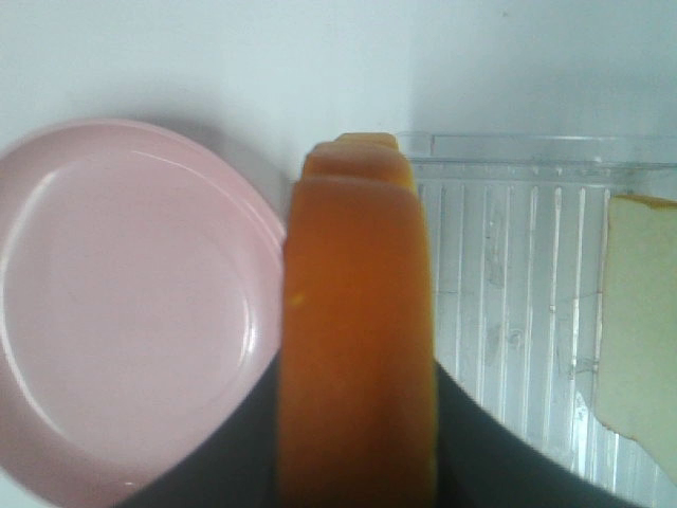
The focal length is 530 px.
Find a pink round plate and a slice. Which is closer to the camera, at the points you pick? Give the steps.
Pink round plate: pixel (142, 253), depth ≈ 28.7 cm
Slice: pixel (636, 402), depth ≈ 22.7 cm
Depths: 22.7 < 28.7
Closer to the camera: slice
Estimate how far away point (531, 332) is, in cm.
27.0
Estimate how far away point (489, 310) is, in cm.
27.3
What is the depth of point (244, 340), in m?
0.28
